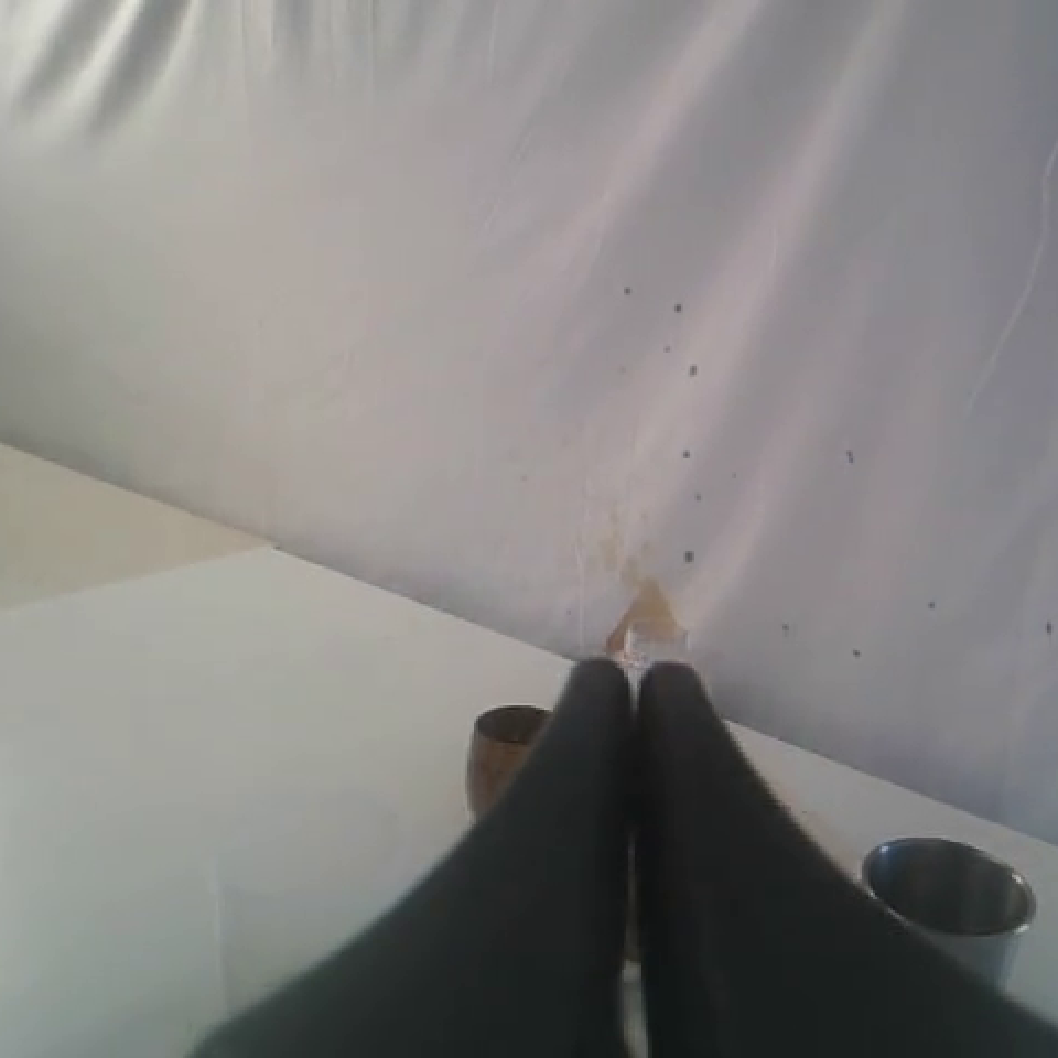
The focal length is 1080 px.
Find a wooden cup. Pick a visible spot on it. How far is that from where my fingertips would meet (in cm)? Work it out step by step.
Where the fingertips would meet: pixel (635, 785), depth ≈ 12.0 cm
Wooden cup: pixel (499, 748), depth ≈ 81.2 cm
Ahead = object depth − fingertip depth = 81.2 − 12.0 = 69.2 cm
Right of the fingertips ≈ -9.3 cm
Down from the fingertips ≈ 16.7 cm
Total distance = √(ahead² + right² + down²) = √(69.2² + (-9.3)² + 16.7²) = 71.8 cm
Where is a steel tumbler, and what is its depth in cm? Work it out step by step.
Position in the image: (948, 891)
Edges: (878, 844), (1020, 938)
Apparent span = √((1020 − 878)² + (938 − 844)²) = 170 px
True span ≈ 8.9 cm
Depth = focal length × true span / apparent span = 1080 × 8.9 / 170 = 56.5 cm
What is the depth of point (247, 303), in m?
1.236
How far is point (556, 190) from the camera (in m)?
0.998
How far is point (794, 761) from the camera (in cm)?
97.4
